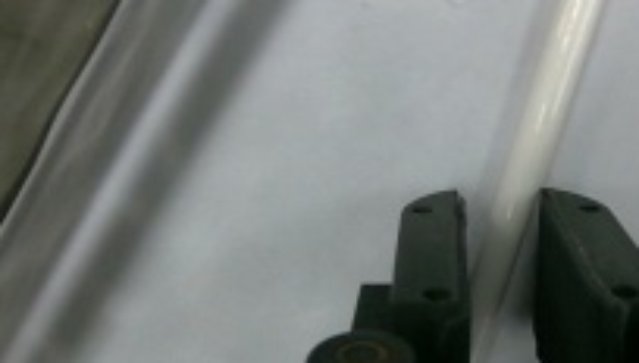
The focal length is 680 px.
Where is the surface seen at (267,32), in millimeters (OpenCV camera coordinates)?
(-8, -23, 110)

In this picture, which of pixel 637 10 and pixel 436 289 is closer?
pixel 436 289

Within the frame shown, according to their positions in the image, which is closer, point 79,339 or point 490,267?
point 490,267

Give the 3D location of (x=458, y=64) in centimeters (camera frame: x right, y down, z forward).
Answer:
(2.2, -1.8, 10.5)

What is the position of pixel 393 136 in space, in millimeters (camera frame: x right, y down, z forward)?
(12, -7, 108)

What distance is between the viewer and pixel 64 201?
0.12 m

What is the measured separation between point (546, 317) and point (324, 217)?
4.0 cm

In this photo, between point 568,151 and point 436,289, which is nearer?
point 436,289

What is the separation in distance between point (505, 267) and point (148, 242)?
0.06 meters

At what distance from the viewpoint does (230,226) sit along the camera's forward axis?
0.11 m

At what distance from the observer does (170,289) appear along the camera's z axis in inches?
4.60

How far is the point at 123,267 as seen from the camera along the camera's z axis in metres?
0.12

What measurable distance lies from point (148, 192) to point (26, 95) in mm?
23

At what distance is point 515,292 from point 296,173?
40 millimetres

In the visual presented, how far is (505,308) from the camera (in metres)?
0.09

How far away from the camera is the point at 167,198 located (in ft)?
0.38

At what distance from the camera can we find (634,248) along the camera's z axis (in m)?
0.07

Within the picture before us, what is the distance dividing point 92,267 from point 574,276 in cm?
7.9

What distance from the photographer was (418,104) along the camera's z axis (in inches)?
4.21

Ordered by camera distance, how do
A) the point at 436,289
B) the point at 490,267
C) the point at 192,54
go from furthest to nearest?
the point at 192,54 → the point at 490,267 → the point at 436,289

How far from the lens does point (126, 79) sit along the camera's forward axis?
0.12m

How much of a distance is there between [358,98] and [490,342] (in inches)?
1.72

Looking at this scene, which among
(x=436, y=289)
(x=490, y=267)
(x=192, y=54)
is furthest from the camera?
(x=192, y=54)
